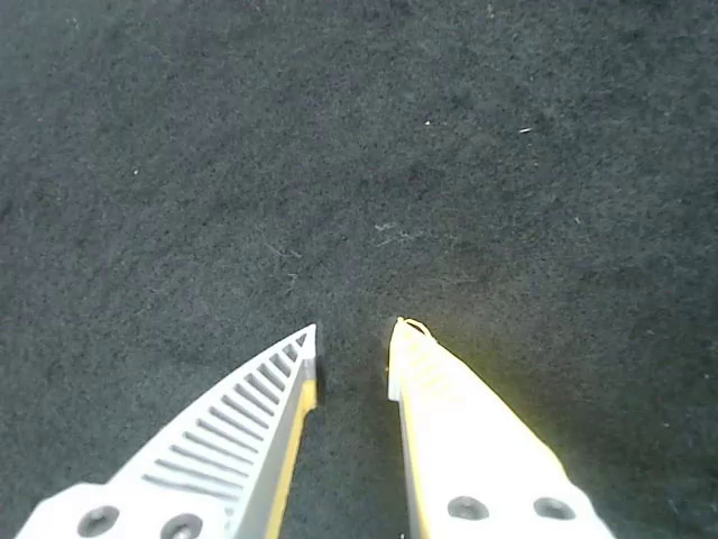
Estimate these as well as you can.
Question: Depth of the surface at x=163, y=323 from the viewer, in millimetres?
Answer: 155 millimetres

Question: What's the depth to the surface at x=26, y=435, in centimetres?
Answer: 15.9 centimetres

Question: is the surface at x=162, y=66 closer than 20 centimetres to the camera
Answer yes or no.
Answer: Yes

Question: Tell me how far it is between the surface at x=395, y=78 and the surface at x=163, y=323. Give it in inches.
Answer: 4.0 inches

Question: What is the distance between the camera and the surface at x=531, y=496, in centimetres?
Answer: 7.5 centimetres

